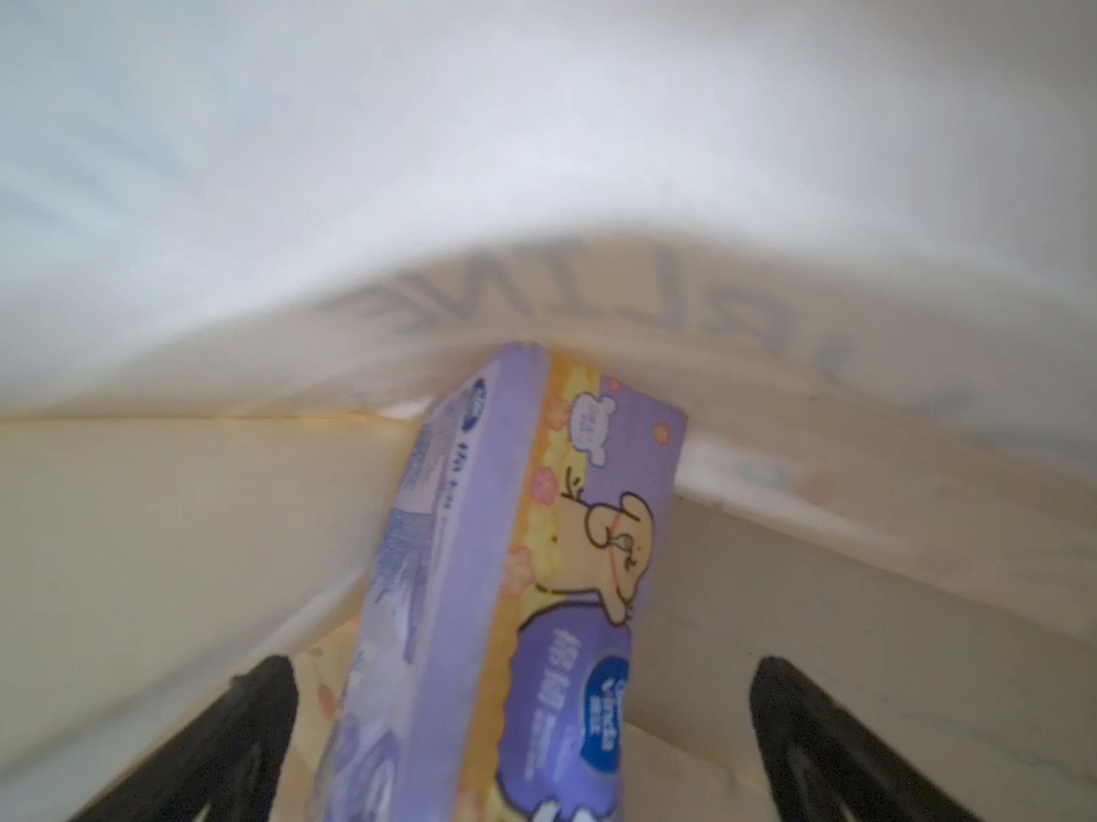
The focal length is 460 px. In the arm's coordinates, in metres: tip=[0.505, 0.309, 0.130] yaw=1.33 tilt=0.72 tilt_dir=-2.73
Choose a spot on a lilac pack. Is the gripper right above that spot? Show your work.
Lilac pack: at (518, 569)
Spot straight below the gripper: (521, 677)
Gap right in the image ~ -0.002 m
Gap up in the image ~ 0.020 m
Image right, in the arm's axes = (cos(yaw), sin(yaw)) = (cos(1.33), sin(1.33)) = (0.238, 0.971)
Image up, in the arm's axes = (-sin(yaw), cos(yaw)) = (-0.971, 0.238)
Move = gap right * image right + gap up * image up = -0.002 * (0.238, 0.971) + 0.020 * (-0.971, 0.238) = (-0.020, 0.003) m
Target = tip + move = (0.505, 0.309) + (-0.020, 0.003) = (0.485, 0.312) m
Distance to move = sqrt((-0.020)**2 + 0.003**2) = 0.02022 m
Lined up (within 0.02 m)? 0.02022 >= 0.02, so no
